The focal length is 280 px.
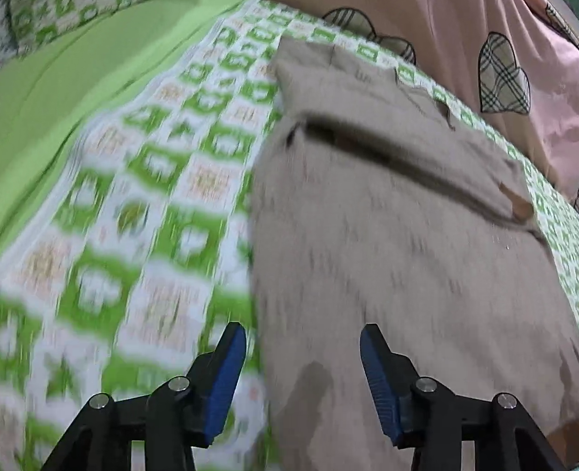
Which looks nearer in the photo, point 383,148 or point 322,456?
point 322,456

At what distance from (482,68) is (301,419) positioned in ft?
2.34

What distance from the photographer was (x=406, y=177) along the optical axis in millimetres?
278

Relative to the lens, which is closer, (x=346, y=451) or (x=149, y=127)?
(x=346, y=451)

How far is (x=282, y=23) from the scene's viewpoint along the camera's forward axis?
40.1 centimetres

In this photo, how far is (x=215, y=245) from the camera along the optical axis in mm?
175

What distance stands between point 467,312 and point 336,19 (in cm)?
55.8

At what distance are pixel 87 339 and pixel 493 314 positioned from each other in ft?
1.07

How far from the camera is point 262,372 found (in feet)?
0.47

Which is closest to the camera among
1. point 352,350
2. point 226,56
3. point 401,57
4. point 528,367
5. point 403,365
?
point 403,365

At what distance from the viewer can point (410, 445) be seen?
0.06m

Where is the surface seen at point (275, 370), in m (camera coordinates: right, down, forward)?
(-0.008, 0.074, 0.144)

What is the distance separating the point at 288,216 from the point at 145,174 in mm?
108

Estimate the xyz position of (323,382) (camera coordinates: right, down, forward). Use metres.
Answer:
(0.019, 0.084, 0.148)

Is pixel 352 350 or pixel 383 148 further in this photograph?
pixel 383 148

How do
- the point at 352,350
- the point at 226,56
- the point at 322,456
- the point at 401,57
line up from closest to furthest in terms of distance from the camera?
1. the point at 322,456
2. the point at 352,350
3. the point at 226,56
4. the point at 401,57

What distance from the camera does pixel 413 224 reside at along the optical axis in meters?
0.24

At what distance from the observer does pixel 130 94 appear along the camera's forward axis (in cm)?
22.0

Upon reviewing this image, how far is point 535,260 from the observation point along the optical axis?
1.047 ft

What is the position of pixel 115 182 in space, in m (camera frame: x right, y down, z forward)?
(-0.118, -0.038, 0.166)

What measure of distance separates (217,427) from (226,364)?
23 mm

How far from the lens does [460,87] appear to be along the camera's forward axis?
1.644 ft

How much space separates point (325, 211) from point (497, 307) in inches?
8.09
